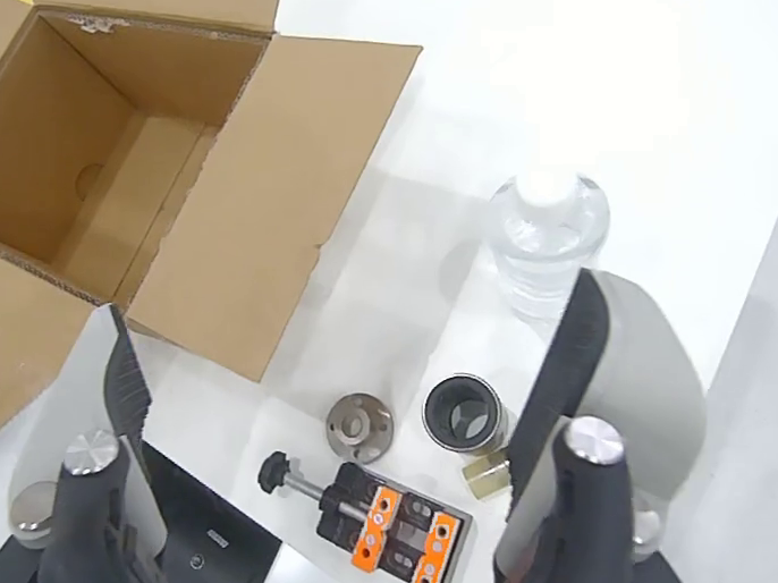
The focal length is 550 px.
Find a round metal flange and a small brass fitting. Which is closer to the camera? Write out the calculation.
Round metal flange: at (358, 425), depth ≈ 43.5 cm
Small brass fitting: at (485, 475), depth ≈ 38.2 cm
Comparison: 38.2 < 43.5
Answer: small brass fitting
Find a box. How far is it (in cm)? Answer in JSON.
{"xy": [321, 161], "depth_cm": 33.6}
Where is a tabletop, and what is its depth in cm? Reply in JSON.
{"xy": [640, 60], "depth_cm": 45.4}
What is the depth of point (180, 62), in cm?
51.1
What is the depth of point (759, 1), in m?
0.429
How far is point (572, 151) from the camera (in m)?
0.453
